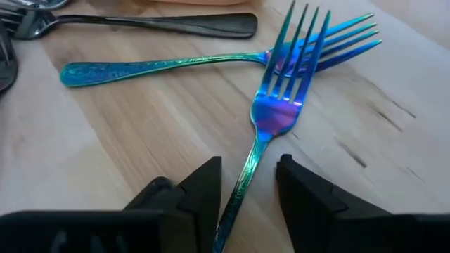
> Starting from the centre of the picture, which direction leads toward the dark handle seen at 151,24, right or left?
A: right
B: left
B: left
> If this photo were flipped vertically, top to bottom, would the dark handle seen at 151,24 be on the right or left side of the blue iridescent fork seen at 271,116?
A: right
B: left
B: left
